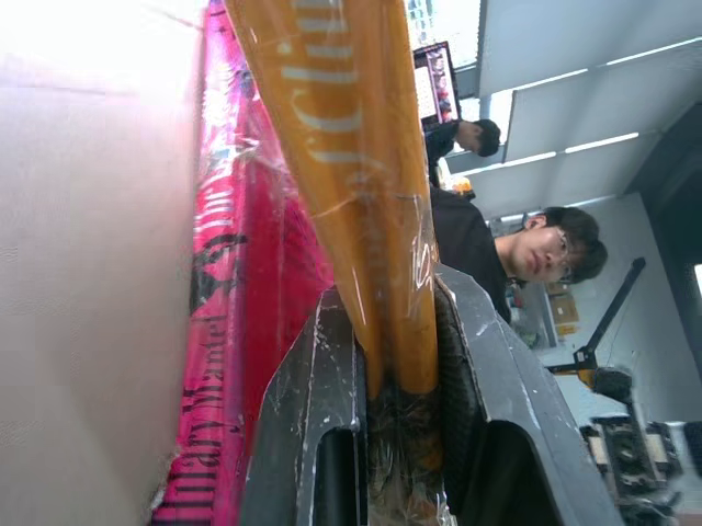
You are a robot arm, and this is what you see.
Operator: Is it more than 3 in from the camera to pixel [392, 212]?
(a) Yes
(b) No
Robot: (b) No
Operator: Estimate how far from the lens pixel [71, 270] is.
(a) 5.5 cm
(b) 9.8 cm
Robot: (b) 9.8 cm
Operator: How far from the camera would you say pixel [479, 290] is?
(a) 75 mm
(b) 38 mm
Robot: (a) 75 mm
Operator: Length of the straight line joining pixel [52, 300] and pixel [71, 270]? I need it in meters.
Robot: 0.008 m
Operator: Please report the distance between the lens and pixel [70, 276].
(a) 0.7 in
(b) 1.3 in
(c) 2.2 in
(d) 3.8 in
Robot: (d) 3.8 in
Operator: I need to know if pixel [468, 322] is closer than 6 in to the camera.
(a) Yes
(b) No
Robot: (a) Yes
